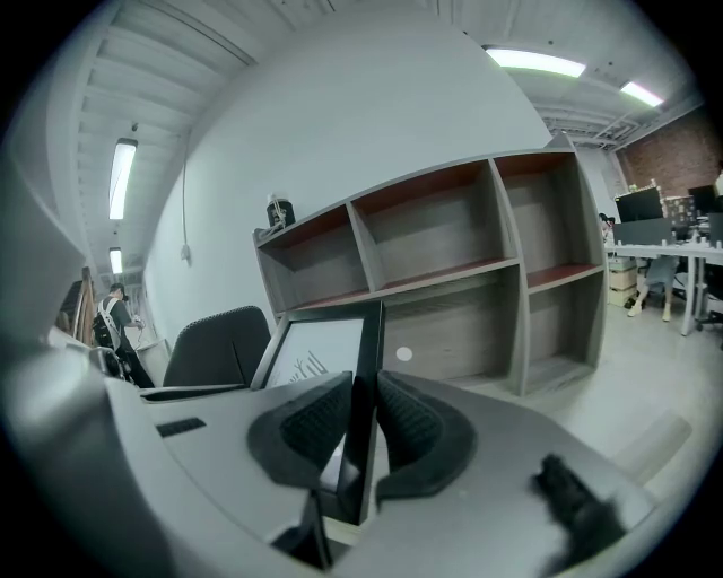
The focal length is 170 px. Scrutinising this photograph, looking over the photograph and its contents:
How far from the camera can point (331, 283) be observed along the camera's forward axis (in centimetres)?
52.9

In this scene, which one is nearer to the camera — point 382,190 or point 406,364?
point 382,190

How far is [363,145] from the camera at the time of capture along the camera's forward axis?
1.393ft

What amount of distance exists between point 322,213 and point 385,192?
149 mm

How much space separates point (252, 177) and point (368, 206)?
0.592 m

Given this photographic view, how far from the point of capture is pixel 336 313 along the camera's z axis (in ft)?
0.494

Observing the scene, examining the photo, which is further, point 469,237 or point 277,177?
point 277,177

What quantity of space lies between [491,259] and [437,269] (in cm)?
13.8

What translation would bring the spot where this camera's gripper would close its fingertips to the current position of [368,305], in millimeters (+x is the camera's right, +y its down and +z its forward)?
(10, -39, 39)

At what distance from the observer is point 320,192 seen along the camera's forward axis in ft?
1.607

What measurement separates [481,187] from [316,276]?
522 millimetres

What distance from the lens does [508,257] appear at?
29.1 cm

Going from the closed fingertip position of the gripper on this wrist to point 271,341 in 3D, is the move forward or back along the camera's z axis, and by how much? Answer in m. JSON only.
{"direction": "forward", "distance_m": 0.045}

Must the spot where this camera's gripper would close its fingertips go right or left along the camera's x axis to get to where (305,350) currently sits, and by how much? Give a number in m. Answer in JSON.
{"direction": "left", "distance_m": 0.045}

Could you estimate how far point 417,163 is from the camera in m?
0.392

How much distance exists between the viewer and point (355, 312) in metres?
0.146

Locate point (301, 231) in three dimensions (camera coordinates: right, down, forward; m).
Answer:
(-0.176, -0.157, 0.439)

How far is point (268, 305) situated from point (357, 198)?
21.66 inches

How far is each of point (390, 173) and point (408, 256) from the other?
242mm

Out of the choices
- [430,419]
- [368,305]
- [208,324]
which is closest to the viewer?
[430,419]

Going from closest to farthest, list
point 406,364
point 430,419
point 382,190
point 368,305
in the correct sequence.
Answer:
point 430,419, point 368,305, point 382,190, point 406,364

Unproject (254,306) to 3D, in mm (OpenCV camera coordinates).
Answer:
(-379, 61, 524)

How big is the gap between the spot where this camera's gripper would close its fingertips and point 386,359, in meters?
0.458

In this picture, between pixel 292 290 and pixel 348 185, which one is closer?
pixel 348 185

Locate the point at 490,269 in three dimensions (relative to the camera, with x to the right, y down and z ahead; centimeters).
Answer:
(23.8, -3.7, 27.8)

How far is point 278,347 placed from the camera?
147 mm

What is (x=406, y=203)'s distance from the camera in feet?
1.386
